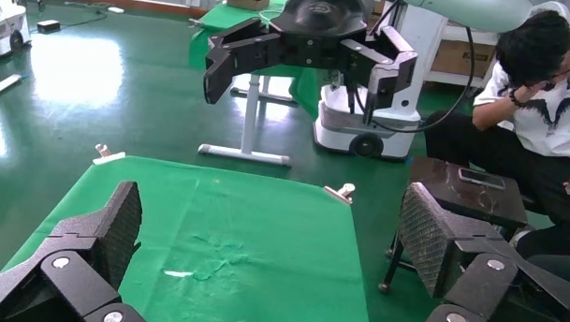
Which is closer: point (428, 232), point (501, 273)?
Point (501, 273) is in front.
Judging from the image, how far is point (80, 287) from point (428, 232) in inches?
Estimated: 4.2 inches.
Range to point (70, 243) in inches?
The camera is 4.3 inches from point (70, 243).
